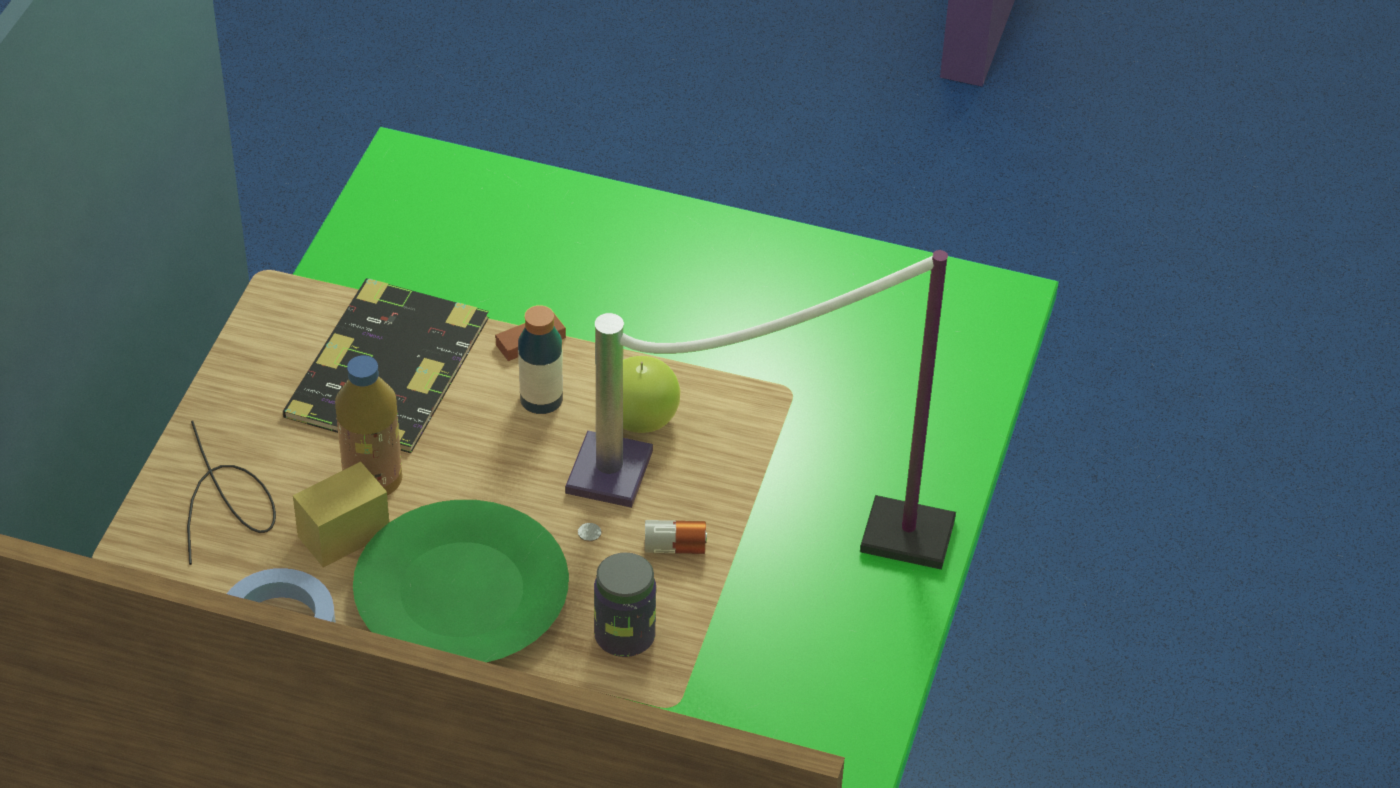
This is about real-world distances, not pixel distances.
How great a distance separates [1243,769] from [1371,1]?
1.711 metres

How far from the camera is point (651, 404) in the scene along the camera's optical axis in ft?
9.573

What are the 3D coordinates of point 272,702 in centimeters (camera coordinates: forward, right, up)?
(225.5, -34.0, -24.5)

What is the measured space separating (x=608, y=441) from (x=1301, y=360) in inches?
70.86

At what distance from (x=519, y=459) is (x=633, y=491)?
132mm

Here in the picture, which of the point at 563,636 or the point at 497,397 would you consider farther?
the point at 497,397

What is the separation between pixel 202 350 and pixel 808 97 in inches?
61.80

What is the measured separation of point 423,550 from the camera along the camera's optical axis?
2845mm

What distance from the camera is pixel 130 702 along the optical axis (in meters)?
2.318

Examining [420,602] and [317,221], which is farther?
[317,221]

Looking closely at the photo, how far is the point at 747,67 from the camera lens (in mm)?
4804

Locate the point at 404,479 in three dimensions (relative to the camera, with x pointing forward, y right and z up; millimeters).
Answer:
(2917, -304, -88)

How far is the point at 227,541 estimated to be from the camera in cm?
285.4

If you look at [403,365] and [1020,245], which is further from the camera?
[1020,245]

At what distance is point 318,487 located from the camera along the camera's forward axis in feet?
9.260

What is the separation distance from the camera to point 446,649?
2751 millimetres

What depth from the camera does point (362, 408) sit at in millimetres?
2810
